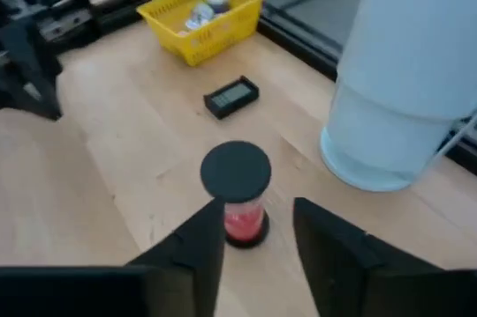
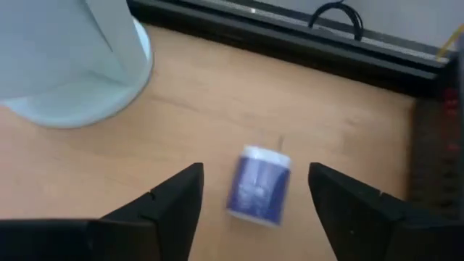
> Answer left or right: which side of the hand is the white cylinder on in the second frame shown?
Left.
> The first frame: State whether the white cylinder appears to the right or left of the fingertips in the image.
Right.
